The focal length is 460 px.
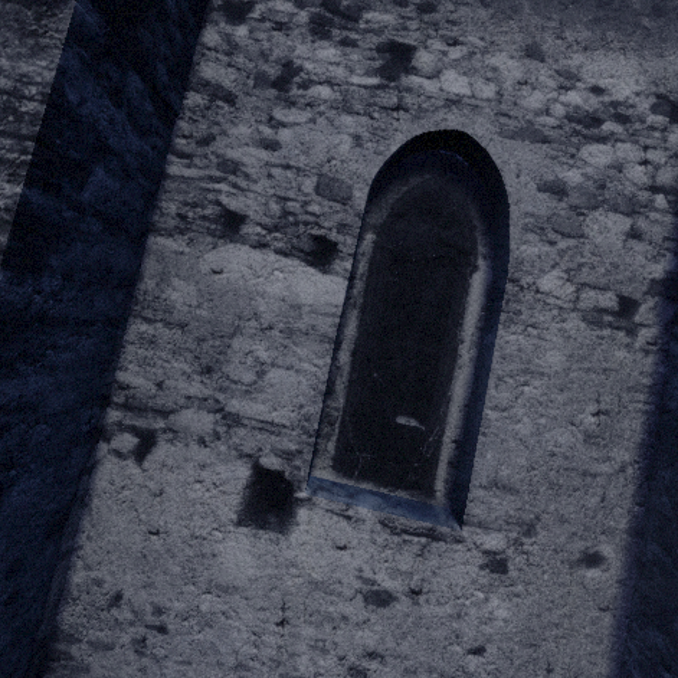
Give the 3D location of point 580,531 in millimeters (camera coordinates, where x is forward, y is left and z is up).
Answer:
(3129, -1625, -1276)

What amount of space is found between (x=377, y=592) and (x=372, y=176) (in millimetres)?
2805

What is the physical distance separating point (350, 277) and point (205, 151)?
135 cm

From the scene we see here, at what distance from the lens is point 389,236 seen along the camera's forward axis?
351 cm

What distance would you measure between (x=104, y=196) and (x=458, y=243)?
2422mm

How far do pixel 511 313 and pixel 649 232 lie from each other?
1131mm

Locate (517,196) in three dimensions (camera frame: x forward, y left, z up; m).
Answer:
(3.10, -1.25, 1.01)

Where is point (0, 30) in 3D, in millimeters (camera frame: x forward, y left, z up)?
(2015, 1505, 1380)

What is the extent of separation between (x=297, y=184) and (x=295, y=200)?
112mm

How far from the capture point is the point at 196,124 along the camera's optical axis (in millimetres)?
3169

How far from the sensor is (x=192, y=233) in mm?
3181

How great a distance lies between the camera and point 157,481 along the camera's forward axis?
322 centimetres

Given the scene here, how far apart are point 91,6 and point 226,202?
51.0 inches

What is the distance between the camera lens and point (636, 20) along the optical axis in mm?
3048

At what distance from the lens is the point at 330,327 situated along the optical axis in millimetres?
3161

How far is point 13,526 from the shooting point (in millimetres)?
2550

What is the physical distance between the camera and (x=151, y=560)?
3227mm

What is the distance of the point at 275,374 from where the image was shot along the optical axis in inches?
125
